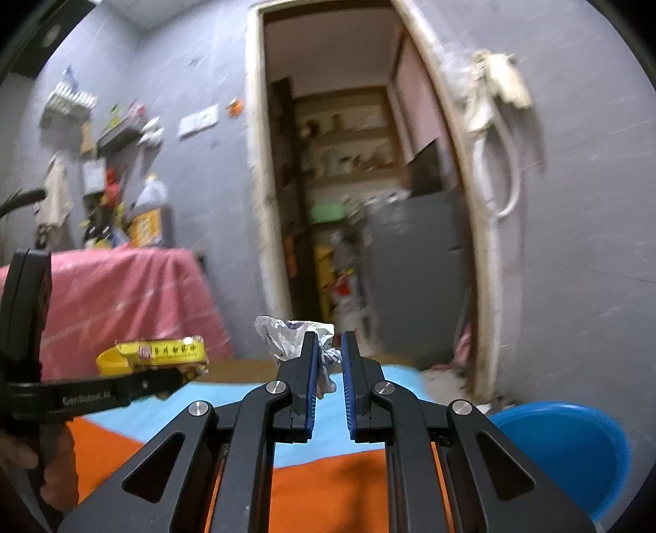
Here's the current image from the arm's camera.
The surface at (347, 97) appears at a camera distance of 6.1 ft.
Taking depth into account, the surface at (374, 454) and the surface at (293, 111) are 6.4 ft apart.
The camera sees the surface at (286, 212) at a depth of 5.1 ft.
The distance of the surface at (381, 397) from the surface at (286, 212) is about 5.2 ft.
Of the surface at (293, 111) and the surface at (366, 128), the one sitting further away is the surface at (366, 128).
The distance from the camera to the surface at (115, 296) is 1.2 ft.
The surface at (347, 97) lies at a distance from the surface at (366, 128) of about 1.2 ft.
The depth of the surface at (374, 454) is 0.5 ft.
